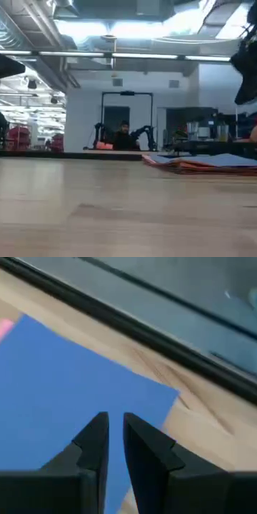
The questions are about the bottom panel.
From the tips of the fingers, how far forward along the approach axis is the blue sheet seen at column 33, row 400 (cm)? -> roughly 16 cm
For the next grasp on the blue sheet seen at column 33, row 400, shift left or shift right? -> left
